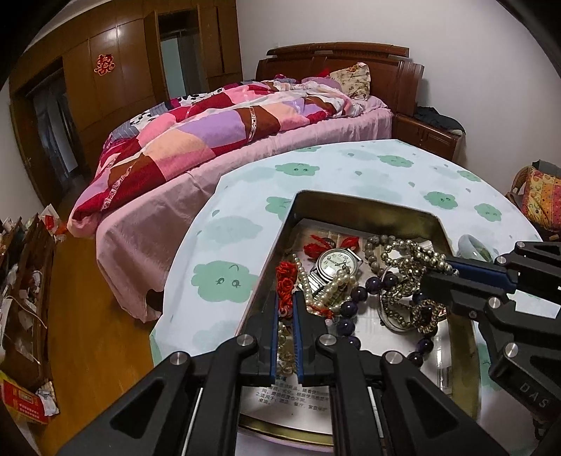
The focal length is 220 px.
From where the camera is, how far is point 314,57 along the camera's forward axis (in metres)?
1.565

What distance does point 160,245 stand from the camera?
2.207 feet

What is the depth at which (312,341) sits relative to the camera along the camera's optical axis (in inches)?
3.17

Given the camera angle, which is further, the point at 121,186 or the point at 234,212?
the point at 121,186

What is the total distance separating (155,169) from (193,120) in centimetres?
29.1

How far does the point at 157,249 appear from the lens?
26.47 inches

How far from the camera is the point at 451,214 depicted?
0.789 ft

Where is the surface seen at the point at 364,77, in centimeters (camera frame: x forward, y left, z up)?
(126.8, -65.5, 132.2)

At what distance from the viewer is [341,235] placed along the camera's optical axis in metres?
0.217

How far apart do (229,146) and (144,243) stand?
0.475 metres

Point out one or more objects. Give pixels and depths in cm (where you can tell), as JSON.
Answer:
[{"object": "red knotted cord", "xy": [285, 281]}, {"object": "bed", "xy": [217, 133], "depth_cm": 72.2}, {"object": "pearl strand", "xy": [326, 291]}, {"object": "gold bead chain", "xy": [410, 260]}, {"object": "wristwatch", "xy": [337, 263], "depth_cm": 17.8}, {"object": "metal tin", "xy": [365, 203], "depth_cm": 19.6}]

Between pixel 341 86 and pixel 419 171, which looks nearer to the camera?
pixel 419 171

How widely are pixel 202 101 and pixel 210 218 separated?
102.3 cm

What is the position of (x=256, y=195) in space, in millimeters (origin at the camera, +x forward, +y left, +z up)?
(274, 34, 60)

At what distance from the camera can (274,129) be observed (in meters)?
0.864

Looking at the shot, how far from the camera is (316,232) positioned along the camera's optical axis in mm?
220

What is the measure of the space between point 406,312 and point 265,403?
0.403ft

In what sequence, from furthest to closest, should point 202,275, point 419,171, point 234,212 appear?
point 419,171 → point 234,212 → point 202,275
